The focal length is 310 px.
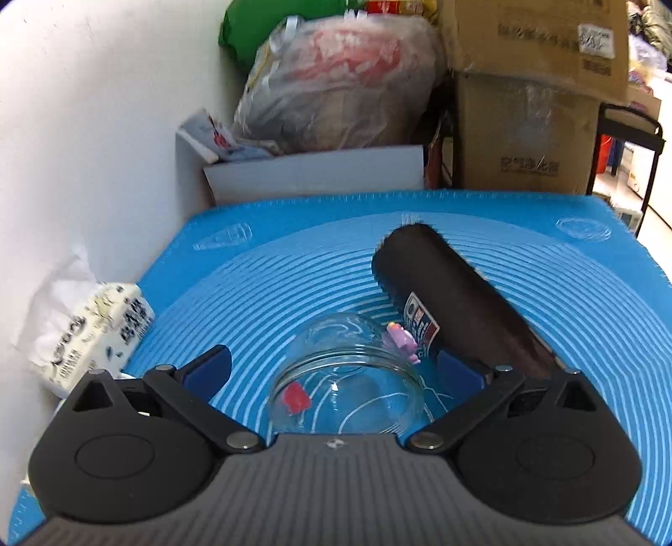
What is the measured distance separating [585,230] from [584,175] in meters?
0.169

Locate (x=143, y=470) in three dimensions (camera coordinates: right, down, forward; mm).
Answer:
(-38, 38, 43)

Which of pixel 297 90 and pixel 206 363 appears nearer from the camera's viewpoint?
pixel 206 363

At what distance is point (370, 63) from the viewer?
0.391 metres

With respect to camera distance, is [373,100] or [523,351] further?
[373,100]

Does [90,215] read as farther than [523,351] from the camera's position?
Yes

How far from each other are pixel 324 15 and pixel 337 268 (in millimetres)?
456

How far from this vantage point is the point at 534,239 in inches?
11.89

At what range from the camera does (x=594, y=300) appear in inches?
8.58

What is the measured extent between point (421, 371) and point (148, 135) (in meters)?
0.457

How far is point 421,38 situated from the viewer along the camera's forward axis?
40.0 cm

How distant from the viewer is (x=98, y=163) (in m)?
0.284

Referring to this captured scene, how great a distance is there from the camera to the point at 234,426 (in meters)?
0.064

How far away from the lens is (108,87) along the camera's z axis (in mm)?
270

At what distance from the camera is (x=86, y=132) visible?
25.5cm

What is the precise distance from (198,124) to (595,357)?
534 millimetres

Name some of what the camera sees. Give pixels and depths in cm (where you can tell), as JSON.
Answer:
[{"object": "blue mat", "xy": [293, 269], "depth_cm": 32.2}, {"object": "plastic bag", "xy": [336, 87], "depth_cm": 41.0}, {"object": "tissue pack", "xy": [92, 336], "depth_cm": 20.4}, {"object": "white box", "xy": [315, 172], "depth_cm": 43.0}, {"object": "clear glass cup", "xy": [345, 378]}, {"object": "black flask", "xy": [457, 303], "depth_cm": 17.4}]

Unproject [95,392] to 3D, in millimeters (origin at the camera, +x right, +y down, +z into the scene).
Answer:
(-74, 37, 69)
